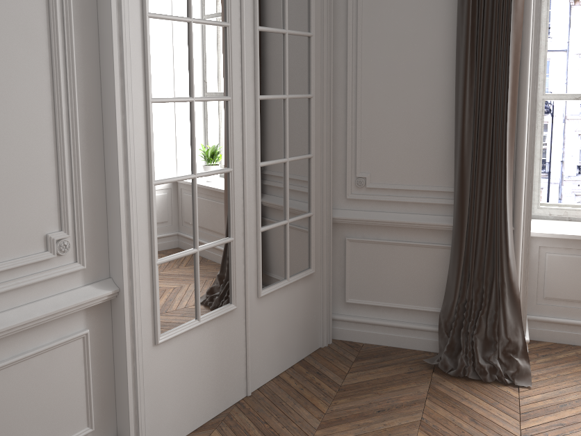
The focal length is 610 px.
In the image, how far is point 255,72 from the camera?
2939 millimetres

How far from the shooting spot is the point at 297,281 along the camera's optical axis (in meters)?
3.47

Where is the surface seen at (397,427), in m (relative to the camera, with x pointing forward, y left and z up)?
(2.91, -0.49, -0.96)

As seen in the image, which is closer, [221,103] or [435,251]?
[221,103]

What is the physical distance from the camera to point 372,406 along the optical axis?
3.09m

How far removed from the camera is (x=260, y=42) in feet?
9.68

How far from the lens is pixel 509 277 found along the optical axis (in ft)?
11.1

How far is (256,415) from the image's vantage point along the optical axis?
3023 mm

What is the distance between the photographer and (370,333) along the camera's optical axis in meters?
3.80

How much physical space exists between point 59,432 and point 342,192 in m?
2.03

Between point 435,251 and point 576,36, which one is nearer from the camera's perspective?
point 435,251

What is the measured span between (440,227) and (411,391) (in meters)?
0.92

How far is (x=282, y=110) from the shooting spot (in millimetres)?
3170

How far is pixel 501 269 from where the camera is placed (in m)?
3.34

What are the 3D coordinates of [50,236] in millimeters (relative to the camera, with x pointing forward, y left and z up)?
(2191, 848, -65)

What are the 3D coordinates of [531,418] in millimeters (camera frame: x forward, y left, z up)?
(2970, -1137, -944)

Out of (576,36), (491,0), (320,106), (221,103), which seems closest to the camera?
(221,103)

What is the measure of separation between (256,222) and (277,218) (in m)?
0.19

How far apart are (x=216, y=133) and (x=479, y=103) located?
1465mm

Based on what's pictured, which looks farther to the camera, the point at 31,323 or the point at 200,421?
the point at 200,421

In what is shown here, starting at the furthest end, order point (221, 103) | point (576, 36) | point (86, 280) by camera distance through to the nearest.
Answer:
point (576, 36), point (221, 103), point (86, 280)

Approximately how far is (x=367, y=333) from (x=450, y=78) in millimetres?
1593

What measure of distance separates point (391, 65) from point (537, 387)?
1.90 meters
